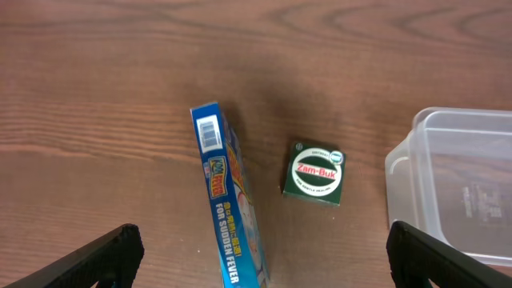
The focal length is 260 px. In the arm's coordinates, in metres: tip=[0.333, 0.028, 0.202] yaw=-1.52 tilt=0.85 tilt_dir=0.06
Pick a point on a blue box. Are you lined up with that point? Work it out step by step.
Blue box: pixel (244, 271)
Spot straight below the gripper: (257, 245)
Offset right in the image ≈ -0.009 m
Offset up in the image ≈ -0.019 m
Image right, in the arm's axes = (cos(yaw), sin(yaw)) = (cos(-1.52), sin(-1.52)) = (0.051, -0.999)
Image up, in the arm's axes = (-sin(yaw), cos(yaw)) = (0.999, 0.051)
Move = offset right × image right + offset up × image up = -0.009 × (0.051, -0.999) + (-0.019) × (0.999, 0.051) = (-0.019, 0.008) m
Goal = tip + move = (0.333, 0.028) + (-0.019, 0.008) = (0.314, 0.036) m
Distance to move = √((-0.019)² + 0.008²) = 0.021 m
Lined up (within 0.02 m)? 0.021 ≥ 0.02, so no
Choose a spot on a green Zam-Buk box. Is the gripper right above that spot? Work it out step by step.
Green Zam-Buk box: pixel (314, 183)
Spot straight below the gripper: (257, 245)
Offset right in the image ≈ 0.062 m
Offset up in the image ≈ 0.066 m
Image right, in the arm's axes = (cos(yaw), sin(yaw)) = (cos(-1.52), sin(-1.52)) = (0.051, -0.999)
Image up, in the arm's axes = (-sin(yaw), cos(yaw)) = (0.999, 0.051)
Move = offset right × image right + offset up × image up = 0.062 × (0.051, -0.999) + 0.066 × (0.999, 0.051) = (0.069, -0.059) m
Goal = tip + move = (0.333, 0.028) + (0.069, -0.059) = (0.402, -0.031) m
Distance to move = √(0.069² + (-0.059)²) = 0.091 m
Lined up (within 0.02 m)? 0.091 ≥ 0.02, so no
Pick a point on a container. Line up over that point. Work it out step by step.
Container: pixel (449, 165)
Spot straight below the gripper: (257, 245)
Offset right in the image ≈ 0.233 m
Offset up in the image ≈ 0.093 m
Image right, in the arm's axes = (cos(yaw), sin(yaw)) = (cos(-1.52), sin(-1.52)) = (0.051, -0.999)
Image up, in the arm's axes = (-sin(yaw), cos(yaw)) = (0.999, 0.051)
Move = offset right × image right + offset up × image up = 0.233 × (0.051, -0.999) + 0.093 × (0.999, 0.051) = (0.105, -0.228) m
Goal = tip + move = (0.333, 0.028) + (0.105, -0.228) = (0.438, -0.200) m
Distance to move = √(0.105² + (-0.228)²) = 0.251 m
Lined up to begin with (within 0.02 m)? 0.251 ≥ 0.02, so no
